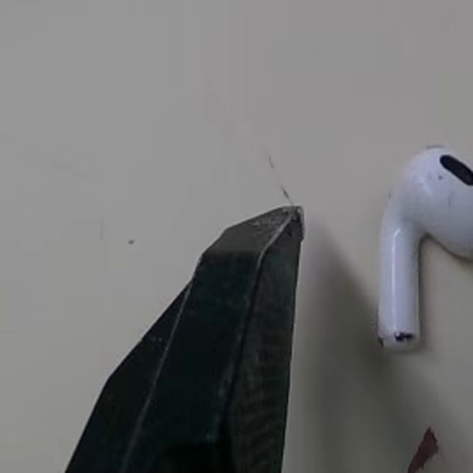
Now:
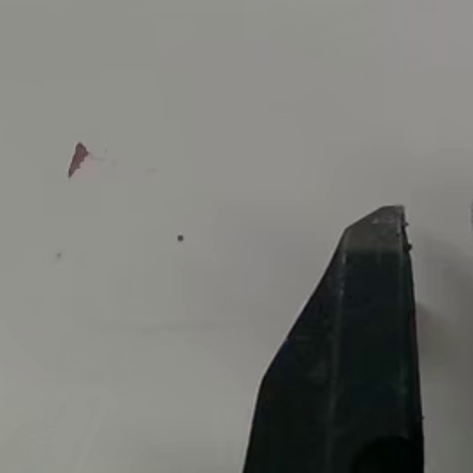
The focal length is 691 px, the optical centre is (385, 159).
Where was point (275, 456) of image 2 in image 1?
on the gripper
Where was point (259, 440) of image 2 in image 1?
on the gripper
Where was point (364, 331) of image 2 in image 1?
on the gripper
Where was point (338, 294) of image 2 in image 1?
on the gripper
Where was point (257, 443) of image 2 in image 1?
on the gripper
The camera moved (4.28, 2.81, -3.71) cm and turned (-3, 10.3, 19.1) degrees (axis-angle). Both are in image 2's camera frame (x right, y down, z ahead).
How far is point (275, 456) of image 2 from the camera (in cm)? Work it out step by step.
Match in image 1: it moves with the camera, so can't triangulate
Depth by eye: about 6.1 cm
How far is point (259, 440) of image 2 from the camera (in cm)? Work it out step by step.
Match in image 1: it moves with the camera, so can't triangulate
Depth by eye: about 6.2 cm
